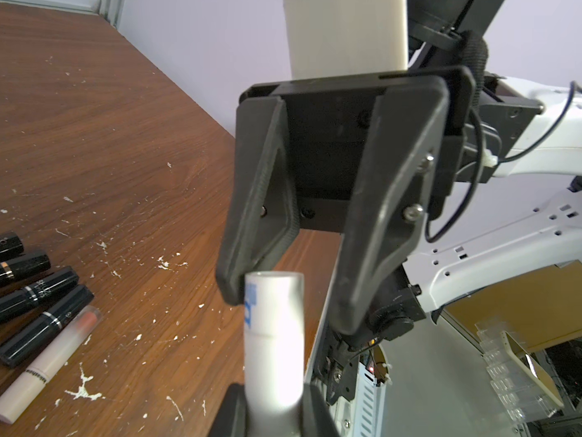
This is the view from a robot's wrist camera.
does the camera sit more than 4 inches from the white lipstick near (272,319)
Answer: No.
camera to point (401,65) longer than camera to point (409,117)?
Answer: Yes.
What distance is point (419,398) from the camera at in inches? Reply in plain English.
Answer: The z-distance from the camera to point (419,398) is 18.6 inches.
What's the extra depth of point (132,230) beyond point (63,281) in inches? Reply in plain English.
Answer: The distance from the camera to point (132,230) exceeds that to point (63,281) by 3.8 inches.
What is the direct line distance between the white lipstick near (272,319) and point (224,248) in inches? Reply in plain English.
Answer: The estimated distance from point (224,248) to the white lipstick near (272,319) is 1.0 inches.
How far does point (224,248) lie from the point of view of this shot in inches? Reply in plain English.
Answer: Seen from the camera, point (224,248) lies at a depth of 3.5 inches.
